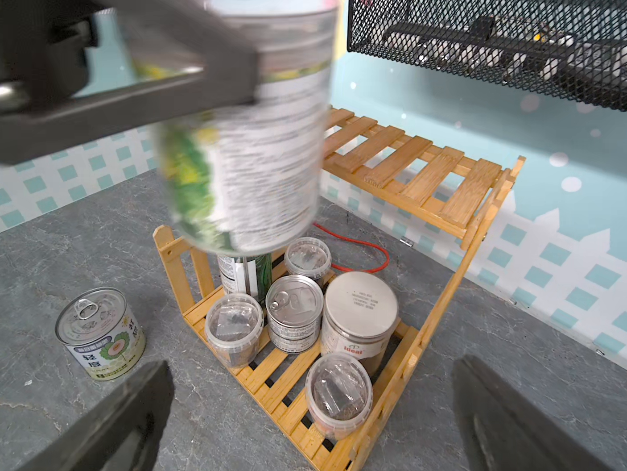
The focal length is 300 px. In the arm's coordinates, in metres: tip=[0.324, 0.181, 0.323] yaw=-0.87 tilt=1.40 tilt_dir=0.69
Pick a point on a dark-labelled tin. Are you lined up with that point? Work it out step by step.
Dark-labelled tin: pixel (246, 273)
Going straight down, the gripper lands: below the picture
Offset right in the picture ≈ -0.074 m
Offset up in the picture ≈ 0.224 m
Picture right, in the arm's axes = (cos(yaw), sin(yaw)) = (cos(-0.87), sin(-0.87)) = (0.645, -0.764)
Picture up, in the arm's axes = (-sin(yaw), cos(yaw)) = (0.764, 0.645)
Move = offset right · picture right + offset up · picture up = -0.074 · (0.645, -0.764) + 0.224 · (0.764, 0.645) = (0.123, 0.201) m
Goal = tip + move = (0.324, 0.181) + (0.123, 0.201) = (0.447, 0.382) m
Length of the move = √(0.123² + 0.201²) = 0.236 m
Lined up (within 0.02 m)? 0.236 ≥ 0.02, so no
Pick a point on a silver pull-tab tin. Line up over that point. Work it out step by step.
Silver pull-tab tin: pixel (293, 313)
Going straight down, the gripper lands: below the picture
Offset right in the picture ≈ -0.009 m
Offset up in the picture ≈ 0.191 m
Picture right, in the arm's axes = (cos(yaw), sin(yaw)) = (cos(-0.87), sin(-0.87)) = (0.645, -0.764)
Picture up, in the arm's axes = (-sin(yaw), cos(yaw)) = (0.764, 0.645)
Move = offset right · picture right + offset up · picture up = -0.009 · (0.645, -0.764) + 0.191 · (0.764, 0.645) = (0.140, 0.130) m
Goal = tip + move = (0.324, 0.181) + (0.140, 0.130) = (0.464, 0.311) m
Length of the move = √(0.140² + 0.130²) = 0.191 m
Lined up already (within 0.02 m)? 0.191 ≥ 0.02, so no
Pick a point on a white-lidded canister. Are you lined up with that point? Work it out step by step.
White-lidded canister: pixel (360, 320)
Going straight down, the gripper lands: below the picture
Offset right in the picture ≈ 0.065 m
Offset up in the picture ≈ 0.156 m
Picture right, in the arm's axes = (cos(yaw), sin(yaw)) = (cos(-0.87), sin(-0.87)) = (0.645, -0.764)
Picture up, in the arm's axes = (-sin(yaw), cos(yaw)) = (0.764, 0.645)
Move = offset right · picture right + offset up · picture up = 0.065 · (0.645, -0.764) + 0.156 · (0.764, 0.645) = (0.161, 0.051) m
Goal = tip + move = (0.324, 0.181) + (0.161, 0.051) = (0.485, 0.232) m
Length of the move = √(0.161² + 0.051²) = 0.169 m
Lined up (within 0.02 m)? 0.169 ≥ 0.02, so no
